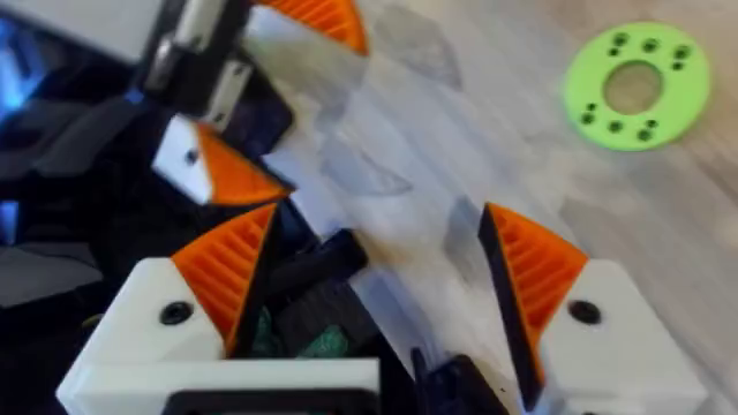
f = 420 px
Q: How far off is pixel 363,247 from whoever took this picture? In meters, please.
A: 0.446
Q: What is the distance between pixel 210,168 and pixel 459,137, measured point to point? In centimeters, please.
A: 21.7
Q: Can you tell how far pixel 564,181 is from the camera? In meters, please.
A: 0.346
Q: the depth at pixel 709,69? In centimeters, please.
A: 29.3
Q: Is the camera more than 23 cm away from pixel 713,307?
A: Yes
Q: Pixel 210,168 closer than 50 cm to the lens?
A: Yes
